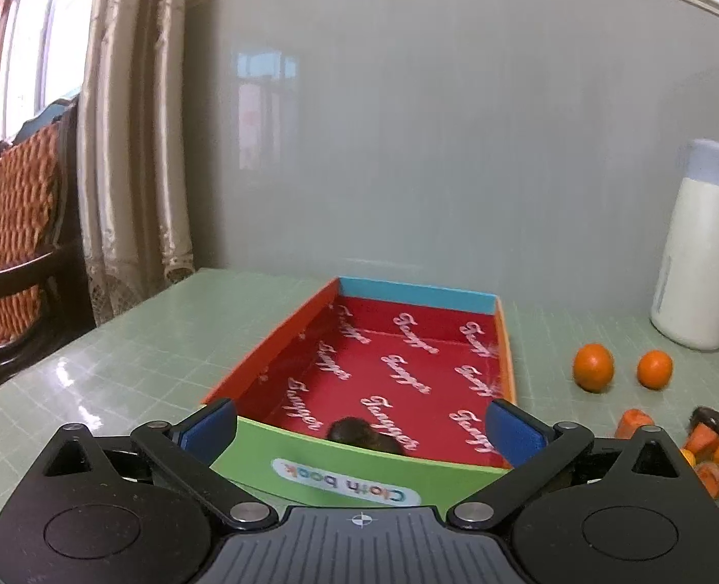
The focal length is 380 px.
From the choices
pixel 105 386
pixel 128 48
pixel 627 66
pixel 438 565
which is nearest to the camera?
pixel 438 565

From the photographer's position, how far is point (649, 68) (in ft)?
1.170

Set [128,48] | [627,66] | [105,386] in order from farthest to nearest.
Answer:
[128,48] → [627,66] → [105,386]

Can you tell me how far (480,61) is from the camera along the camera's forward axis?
0.442 metres

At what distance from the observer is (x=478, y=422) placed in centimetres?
26.0

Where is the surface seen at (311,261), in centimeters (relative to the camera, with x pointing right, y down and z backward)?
(-7.8, -4.9, -61.6)

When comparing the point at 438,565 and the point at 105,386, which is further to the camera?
the point at 105,386

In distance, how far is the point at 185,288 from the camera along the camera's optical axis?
52.4 cm

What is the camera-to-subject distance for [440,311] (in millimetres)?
369

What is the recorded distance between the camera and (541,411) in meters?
0.270

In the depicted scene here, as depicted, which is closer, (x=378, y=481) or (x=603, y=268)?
(x=378, y=481)

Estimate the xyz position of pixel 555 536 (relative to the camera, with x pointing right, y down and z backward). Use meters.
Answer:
(0.032, 0.040, -0.048)

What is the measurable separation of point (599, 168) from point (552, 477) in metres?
0.514

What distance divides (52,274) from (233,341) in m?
0.477

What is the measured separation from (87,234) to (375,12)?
0.586m

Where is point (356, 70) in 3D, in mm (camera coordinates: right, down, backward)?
(-6, -328, -499)

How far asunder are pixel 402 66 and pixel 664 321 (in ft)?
1.633

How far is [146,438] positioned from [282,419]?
18.5 centimetres

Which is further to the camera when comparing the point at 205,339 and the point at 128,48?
the point at 128,48

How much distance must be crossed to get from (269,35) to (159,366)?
532 mm

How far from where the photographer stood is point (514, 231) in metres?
0.503

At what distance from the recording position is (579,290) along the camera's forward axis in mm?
493

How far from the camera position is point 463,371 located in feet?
1.071
